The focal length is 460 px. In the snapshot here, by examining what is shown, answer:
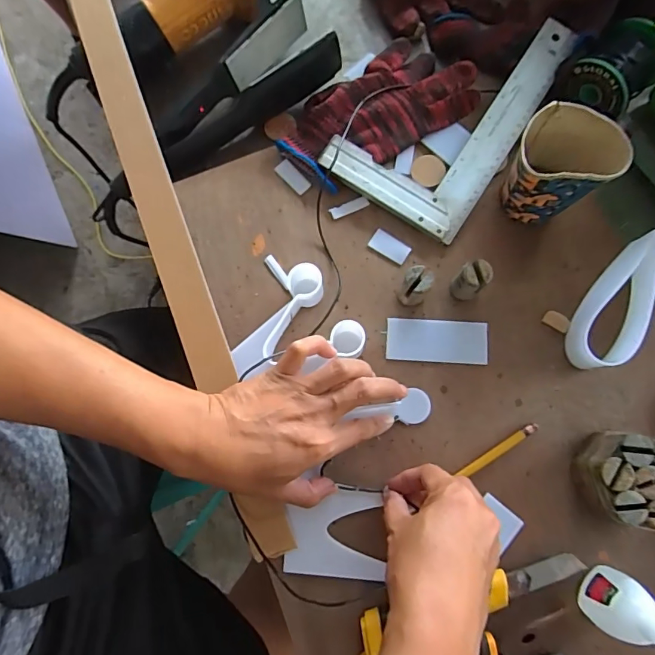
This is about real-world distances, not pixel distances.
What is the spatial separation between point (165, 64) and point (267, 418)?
0.40 m

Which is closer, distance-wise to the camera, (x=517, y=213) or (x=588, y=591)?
(x=588, y=591)

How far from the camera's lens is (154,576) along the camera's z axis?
0.44 metres

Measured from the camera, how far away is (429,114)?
456 mm

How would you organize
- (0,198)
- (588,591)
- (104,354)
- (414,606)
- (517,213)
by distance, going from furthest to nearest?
1. (0,198)
2. (517,213)
3. (588,591)
4. (104,354)
5. (414,606)

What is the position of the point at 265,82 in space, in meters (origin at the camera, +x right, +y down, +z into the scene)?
(-0.061, -0.241, 0.448)

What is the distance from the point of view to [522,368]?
0.42m

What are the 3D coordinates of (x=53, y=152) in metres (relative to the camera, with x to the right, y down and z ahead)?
(-0.779, -0.497, 1.295)

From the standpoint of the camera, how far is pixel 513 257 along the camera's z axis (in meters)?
0.44

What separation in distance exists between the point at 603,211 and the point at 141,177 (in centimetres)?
45.5

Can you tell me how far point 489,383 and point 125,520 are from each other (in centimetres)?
35.4

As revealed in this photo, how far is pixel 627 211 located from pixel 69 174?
135.7 centimetres

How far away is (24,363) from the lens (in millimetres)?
281

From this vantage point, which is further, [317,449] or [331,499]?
[331,499]

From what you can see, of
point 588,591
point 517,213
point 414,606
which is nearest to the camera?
point 414,606

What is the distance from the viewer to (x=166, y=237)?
432 millimetres

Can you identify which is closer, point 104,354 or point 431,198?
point 104,354

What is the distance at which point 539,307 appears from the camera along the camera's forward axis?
42.9cm

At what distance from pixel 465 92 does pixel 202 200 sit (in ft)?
0.94

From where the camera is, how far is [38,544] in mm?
353

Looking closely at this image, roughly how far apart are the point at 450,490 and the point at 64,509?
0.996ft

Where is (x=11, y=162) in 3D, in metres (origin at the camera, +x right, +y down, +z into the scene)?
(-0.818, -0.428, 1.179)

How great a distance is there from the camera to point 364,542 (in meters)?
0.39
